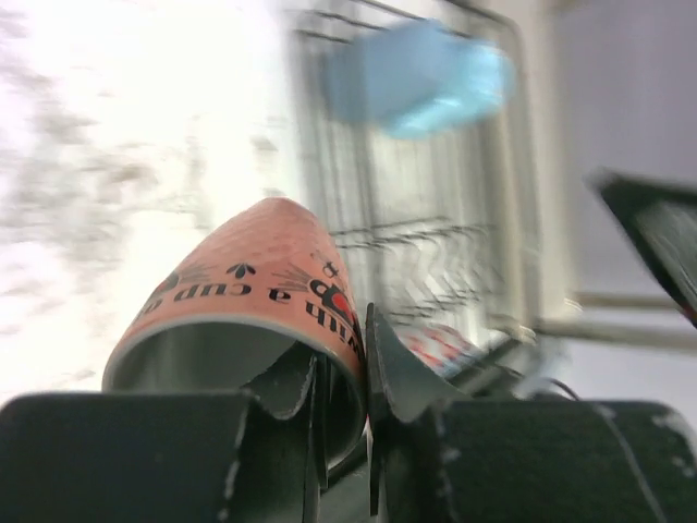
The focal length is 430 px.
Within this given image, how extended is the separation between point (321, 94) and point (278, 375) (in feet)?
1.295

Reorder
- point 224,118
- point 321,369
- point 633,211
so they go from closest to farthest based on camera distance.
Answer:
point 321,369 < point 633,211 < point 224,118

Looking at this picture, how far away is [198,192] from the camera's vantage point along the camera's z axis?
0.348 m

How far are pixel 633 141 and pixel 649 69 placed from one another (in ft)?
0.338

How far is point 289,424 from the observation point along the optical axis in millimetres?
53

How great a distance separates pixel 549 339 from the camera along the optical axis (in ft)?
2.030

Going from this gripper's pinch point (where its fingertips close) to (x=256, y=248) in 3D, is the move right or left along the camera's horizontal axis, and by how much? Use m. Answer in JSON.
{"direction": "left", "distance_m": 0.026}

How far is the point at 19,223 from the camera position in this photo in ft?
0.893

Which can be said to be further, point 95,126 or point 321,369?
point 95,126

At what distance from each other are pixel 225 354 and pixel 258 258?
0.173ft

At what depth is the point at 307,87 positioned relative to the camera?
419 millimetres

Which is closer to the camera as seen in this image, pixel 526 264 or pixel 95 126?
pixel 95 126

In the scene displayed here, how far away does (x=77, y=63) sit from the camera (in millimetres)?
293

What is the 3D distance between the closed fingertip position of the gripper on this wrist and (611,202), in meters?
0.201

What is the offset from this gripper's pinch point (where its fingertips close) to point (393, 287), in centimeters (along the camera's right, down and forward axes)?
(4.7, 0.9, 34.9)

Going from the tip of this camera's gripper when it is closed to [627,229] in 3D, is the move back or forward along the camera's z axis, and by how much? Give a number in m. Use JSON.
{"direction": "forward", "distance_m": 0.112}

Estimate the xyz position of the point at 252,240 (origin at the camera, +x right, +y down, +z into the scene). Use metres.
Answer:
(-0.030, -0.007, 0.124)

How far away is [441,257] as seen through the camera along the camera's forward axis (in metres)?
0.556

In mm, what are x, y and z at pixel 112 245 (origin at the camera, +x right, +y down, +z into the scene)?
(-176, -13, 307)

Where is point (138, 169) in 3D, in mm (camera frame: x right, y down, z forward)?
(-162, -70, 318)

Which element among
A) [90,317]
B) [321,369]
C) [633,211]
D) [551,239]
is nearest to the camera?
[321,369]

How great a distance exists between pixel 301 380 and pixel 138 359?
5.2 cm

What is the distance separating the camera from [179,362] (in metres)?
0.131

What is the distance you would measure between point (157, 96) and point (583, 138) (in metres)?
0.654

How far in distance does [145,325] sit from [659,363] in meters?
0.839

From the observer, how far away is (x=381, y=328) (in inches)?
4.68

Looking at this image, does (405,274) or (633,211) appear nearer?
(633,211)
